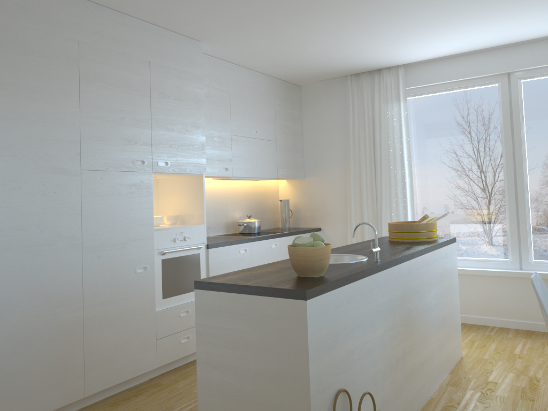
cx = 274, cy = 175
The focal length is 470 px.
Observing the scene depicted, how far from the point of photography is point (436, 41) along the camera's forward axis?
4350 millimetres

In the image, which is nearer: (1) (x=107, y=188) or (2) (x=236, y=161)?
(1) (x=107, y=188)

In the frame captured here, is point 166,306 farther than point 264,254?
No

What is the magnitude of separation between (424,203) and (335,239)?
1.12 m

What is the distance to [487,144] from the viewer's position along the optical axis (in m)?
4.76

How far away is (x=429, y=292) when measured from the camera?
3169mm

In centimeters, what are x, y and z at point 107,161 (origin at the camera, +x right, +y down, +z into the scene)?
(-114, -9, 325)

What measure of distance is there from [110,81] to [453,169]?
11.4 ft

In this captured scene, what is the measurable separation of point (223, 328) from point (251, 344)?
16cm

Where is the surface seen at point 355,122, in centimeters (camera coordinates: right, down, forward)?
(93, -61, 541)

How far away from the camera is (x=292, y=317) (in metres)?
1.89

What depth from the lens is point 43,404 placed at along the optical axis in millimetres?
2785

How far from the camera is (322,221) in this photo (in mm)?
5689

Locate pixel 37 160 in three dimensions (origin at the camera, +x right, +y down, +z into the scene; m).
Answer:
(-1.42, -0.09, 2.85)

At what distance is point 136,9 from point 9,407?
104 inches

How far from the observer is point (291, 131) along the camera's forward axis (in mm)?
5648

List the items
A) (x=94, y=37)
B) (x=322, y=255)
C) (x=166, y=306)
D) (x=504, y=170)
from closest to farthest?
1. (x=322, y=255)
2. (x=94, y=37)
3. (x=166, y=306)
4. (x=504, y=170)

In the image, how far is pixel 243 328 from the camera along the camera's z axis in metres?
2.03

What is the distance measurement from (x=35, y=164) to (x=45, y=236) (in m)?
0.44

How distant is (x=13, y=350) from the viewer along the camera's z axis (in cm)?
267

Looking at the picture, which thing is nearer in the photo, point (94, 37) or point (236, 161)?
point (94, 37)

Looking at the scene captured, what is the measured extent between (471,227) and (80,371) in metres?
3.79

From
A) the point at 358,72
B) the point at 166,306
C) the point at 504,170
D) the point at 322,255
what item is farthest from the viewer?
the point at 358,72
